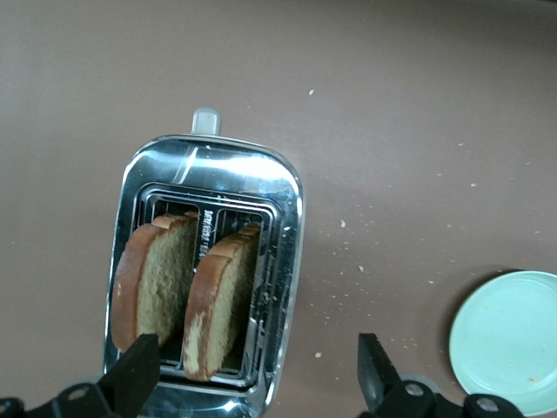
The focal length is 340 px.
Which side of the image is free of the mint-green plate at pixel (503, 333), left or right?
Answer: left
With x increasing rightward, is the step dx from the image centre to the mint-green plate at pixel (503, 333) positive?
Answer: yes
